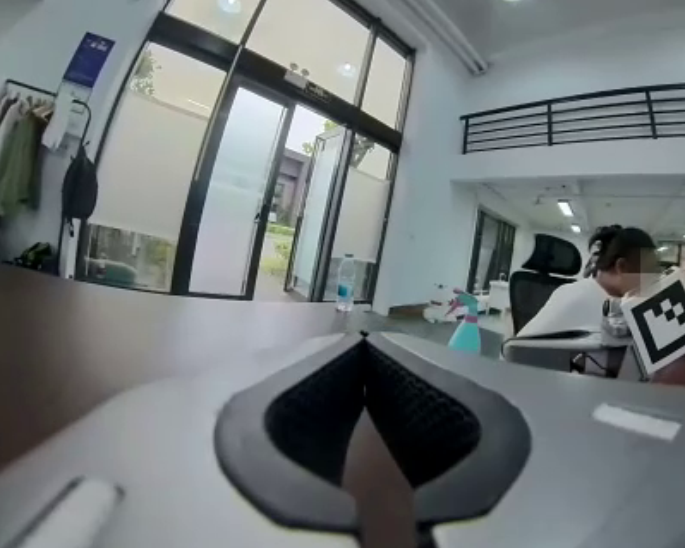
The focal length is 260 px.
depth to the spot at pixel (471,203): 4.55 metres
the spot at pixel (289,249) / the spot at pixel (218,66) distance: 2.38 metres
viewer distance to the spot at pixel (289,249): 3.54 metres
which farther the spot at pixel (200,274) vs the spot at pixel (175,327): The spot at pixel (200,274)
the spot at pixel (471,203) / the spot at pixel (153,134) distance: 5.03 metres
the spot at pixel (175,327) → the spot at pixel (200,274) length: 2.21 metres
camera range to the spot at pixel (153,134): 1.87 metres
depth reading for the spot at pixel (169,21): 1.47 metres
